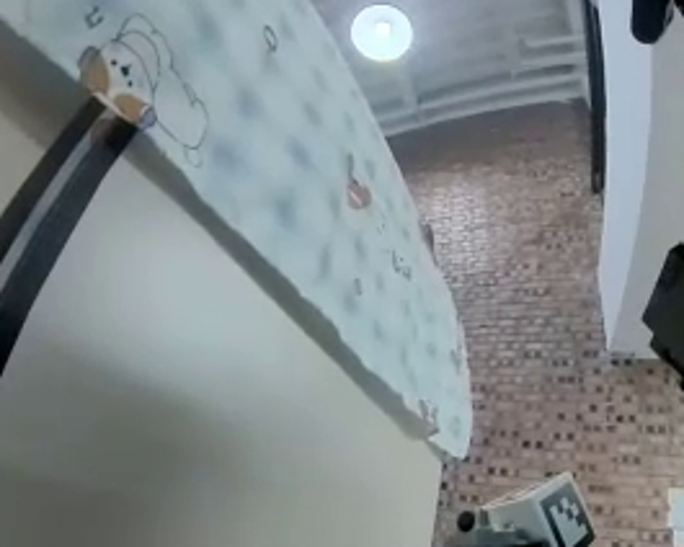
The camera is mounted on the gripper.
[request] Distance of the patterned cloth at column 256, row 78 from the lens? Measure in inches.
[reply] 14.3
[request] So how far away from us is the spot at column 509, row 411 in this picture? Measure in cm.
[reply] 225.6
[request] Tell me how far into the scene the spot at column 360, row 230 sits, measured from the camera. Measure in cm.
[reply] 52.2
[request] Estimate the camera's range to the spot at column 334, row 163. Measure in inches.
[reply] 19.0
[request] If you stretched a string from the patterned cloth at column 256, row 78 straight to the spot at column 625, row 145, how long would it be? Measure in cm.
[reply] 175.9
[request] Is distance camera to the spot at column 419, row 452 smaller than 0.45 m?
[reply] No.
